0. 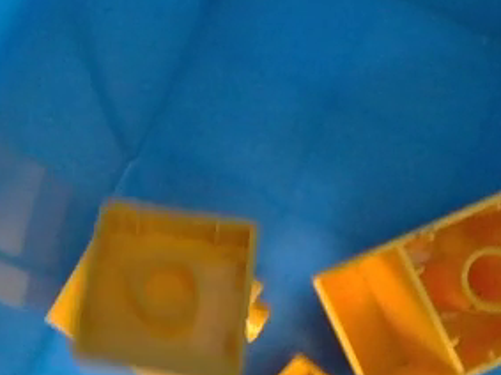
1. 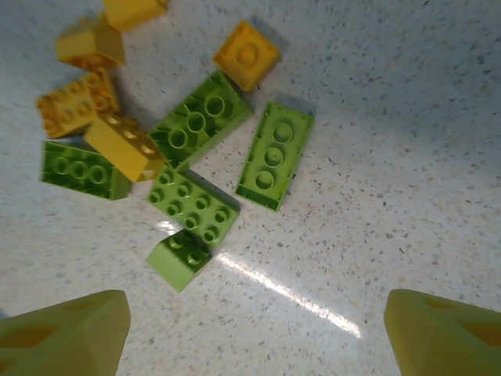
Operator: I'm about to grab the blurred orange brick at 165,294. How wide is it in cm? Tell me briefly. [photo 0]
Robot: About 4 cm, judging by the image.
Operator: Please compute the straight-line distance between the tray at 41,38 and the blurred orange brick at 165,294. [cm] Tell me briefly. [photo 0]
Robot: Around 7 cm.
